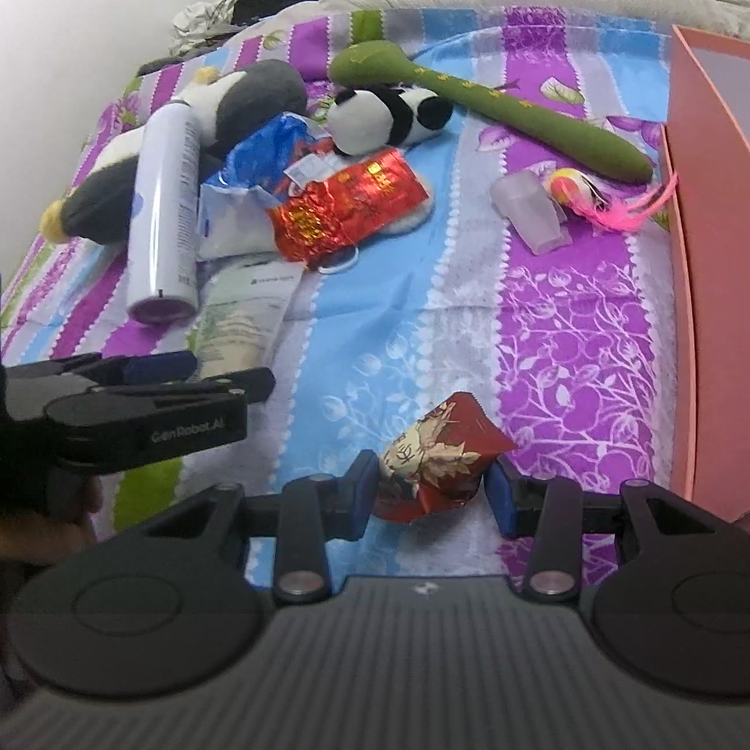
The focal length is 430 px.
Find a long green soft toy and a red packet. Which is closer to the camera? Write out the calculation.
Long green soft toy: at (368, 63), depth ≈ 42.1 cm
Red packet: at (432, 469), depth ≈ 14.6 cm
Compare the depths: 14.6 < 42.1
Closer to the camera: red packet
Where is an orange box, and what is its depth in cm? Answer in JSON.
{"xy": [746, 415], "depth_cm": 9.4}
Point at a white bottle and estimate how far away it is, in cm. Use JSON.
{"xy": [162, 292], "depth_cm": 25.9}
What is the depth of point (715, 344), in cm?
13.2
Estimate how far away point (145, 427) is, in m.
0.129
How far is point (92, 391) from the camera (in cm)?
14.5
